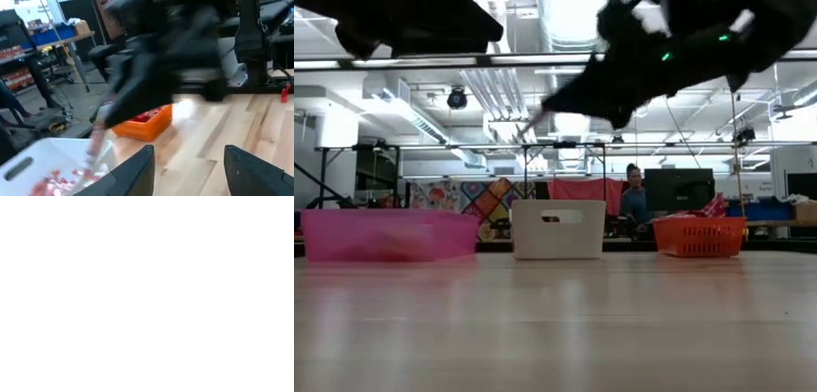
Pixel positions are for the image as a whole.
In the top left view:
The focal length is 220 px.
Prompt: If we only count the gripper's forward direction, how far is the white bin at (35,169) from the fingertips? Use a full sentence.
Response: The white bin at (35,169) lies ahead of the gripper tips, along the gripper axis, by 26.9 cm.

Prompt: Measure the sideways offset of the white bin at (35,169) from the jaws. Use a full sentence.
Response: The left-right offset of the white bin at (35,169) with respect to the end effector is 28.0 cm left.

